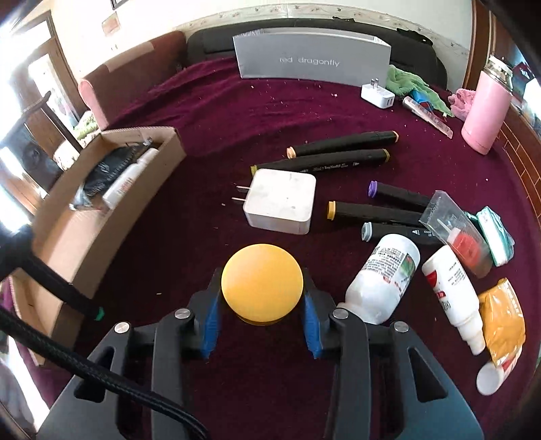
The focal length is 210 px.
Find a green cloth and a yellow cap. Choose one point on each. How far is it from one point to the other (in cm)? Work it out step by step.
Green cloth: pixel (401, 83), depth: about 28.1 cm
Yellow cap: pixel (262, 278), depth: about 9.6 cm
Gap in the image plane: about 42.5 cm
Depth gap = 28.1 - 9.6 = 18.5 cm
Total distance = sqrt(gap in the image plane^2 + depth gap^2) = sqrt(42.5^2 + 18.5^2) = 46.4 cm
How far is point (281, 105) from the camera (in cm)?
27.1
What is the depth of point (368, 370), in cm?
4.5
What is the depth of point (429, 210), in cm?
11.3
